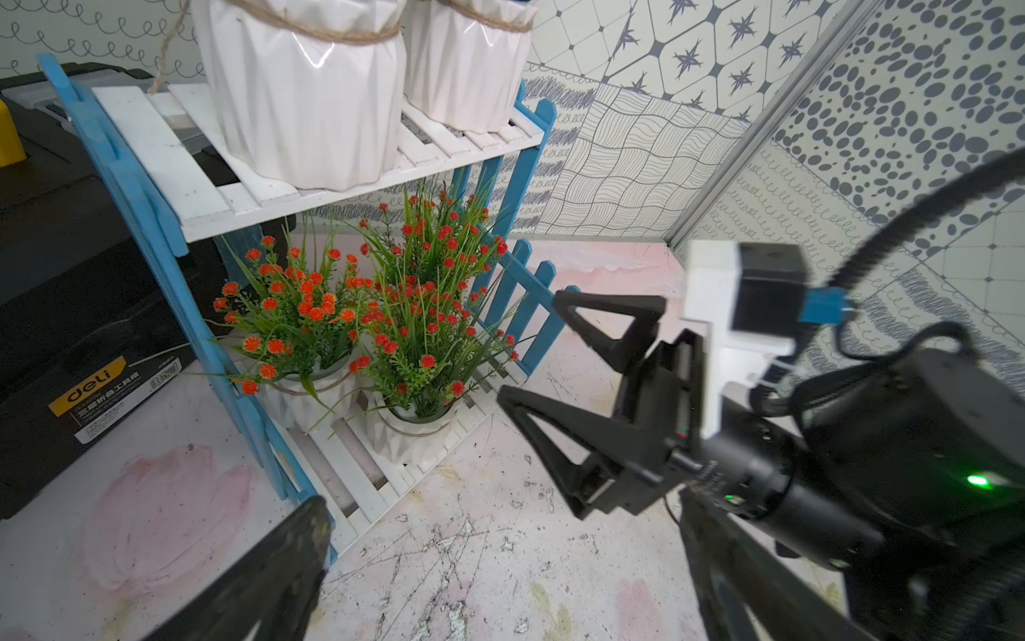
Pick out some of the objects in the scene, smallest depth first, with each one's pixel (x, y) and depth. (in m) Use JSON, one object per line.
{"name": "white ceramic pot", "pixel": [303, 111], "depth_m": 0.153}
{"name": "blue and white shelf", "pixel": [167, 203], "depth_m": 0.154}
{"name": "white ceramic pot", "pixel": [464, 72], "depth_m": 0.240}
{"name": "white ceramic pot", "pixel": [399, 440], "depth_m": 0.335}

